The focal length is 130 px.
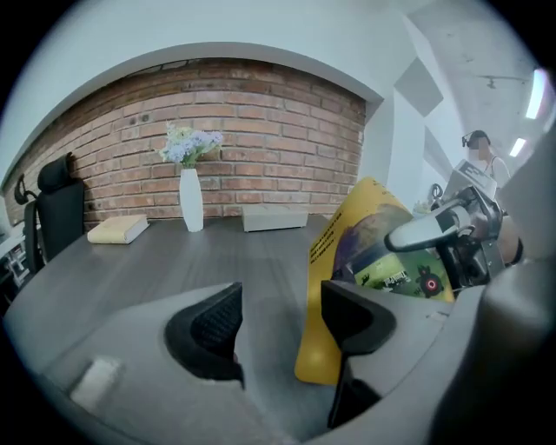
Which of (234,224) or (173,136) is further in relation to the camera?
(234,224)

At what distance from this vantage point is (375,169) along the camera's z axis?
22.11 inches

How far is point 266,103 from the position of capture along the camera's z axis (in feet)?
1.404

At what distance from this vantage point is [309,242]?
42.0 centimetres

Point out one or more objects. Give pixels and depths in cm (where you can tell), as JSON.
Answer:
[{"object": "red brick wall", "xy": [261, 130], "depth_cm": 46.8}, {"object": "black office chair", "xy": [55, 209]}, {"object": "pale yellow book", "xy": [116, 229]}, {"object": "dark grey worktop", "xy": [131, 262]}, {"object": "flat grey box", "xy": [274, 218], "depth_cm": 45.8}]

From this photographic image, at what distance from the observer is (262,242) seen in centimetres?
39.9

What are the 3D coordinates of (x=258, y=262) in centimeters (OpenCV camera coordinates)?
(-5.5, 10.6, 30.9)

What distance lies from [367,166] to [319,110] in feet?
1.250

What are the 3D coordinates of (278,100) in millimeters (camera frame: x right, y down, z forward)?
(-10, -497, 433)

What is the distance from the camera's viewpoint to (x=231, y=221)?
0.522m

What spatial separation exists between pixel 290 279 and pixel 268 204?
363mm

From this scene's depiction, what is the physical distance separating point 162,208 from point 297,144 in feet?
2.164

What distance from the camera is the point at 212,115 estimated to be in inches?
15.42

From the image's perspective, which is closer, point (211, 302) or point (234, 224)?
point (211, 302)

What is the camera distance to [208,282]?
23.5 centimetres

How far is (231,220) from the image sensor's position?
20.94 inches

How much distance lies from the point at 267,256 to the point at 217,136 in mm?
396

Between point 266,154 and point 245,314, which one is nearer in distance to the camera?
point 245,314
